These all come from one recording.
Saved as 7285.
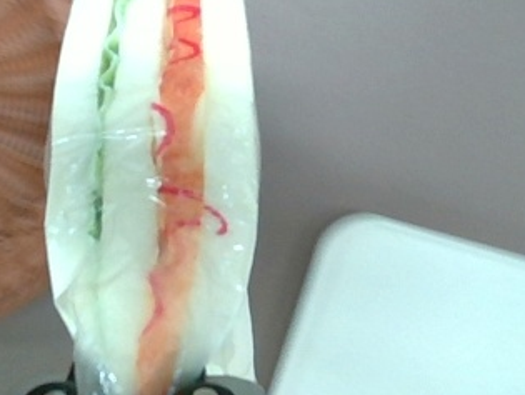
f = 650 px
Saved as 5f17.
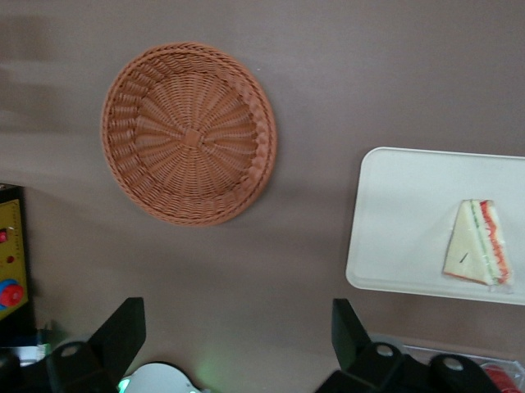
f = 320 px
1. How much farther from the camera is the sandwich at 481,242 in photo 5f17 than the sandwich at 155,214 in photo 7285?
42.0 centimetres
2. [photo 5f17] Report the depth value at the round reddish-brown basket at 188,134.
approximately 55.0 centimetres
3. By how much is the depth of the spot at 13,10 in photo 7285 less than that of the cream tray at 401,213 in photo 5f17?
17.2 centimetres
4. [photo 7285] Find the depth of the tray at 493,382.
approximately 49.6 centimetres
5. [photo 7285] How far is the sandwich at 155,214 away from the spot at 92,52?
approximately 5.0 centimetres
